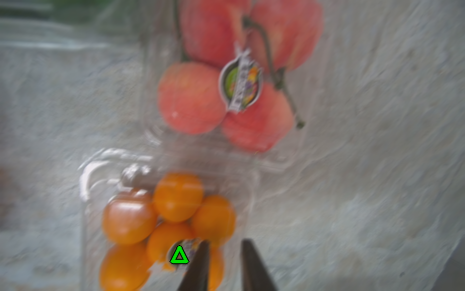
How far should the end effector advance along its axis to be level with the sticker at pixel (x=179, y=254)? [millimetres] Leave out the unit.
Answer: 11
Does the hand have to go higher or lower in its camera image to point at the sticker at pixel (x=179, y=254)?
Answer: down
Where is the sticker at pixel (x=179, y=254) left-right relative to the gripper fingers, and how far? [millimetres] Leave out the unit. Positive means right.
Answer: -33
